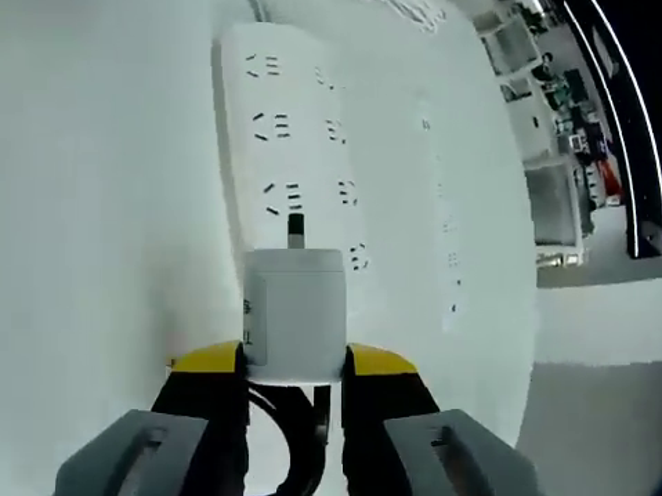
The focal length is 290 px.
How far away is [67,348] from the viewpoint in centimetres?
10.6

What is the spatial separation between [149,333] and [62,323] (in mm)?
55

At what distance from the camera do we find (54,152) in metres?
0.102

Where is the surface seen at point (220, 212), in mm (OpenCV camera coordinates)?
(-69, -22, 173)

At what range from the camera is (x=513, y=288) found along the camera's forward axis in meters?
0.533

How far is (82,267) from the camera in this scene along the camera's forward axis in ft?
0.382

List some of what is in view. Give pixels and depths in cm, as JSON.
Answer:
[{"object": "white square charger block", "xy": [296, 315], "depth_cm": 9.9}, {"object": "glossy white desk", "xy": [50, 249], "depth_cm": 10.3}, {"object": "long white multi-socket power strip", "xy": [285, 152], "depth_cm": 17.2}]

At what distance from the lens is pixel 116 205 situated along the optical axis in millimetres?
131

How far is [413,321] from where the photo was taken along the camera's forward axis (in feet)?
0.962

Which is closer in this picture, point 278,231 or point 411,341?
point 278,231

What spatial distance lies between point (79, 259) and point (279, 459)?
0.207 meters

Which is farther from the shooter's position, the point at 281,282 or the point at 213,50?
the point at 213,50

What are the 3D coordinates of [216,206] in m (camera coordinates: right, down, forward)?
(-0.071, -0.025, 0.171)

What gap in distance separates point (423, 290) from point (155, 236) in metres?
0.261

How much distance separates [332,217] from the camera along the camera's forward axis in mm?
187

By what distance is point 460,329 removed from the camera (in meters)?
0.364

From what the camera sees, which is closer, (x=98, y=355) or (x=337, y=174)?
(x=98, y=355)

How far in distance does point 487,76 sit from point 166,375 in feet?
2.784
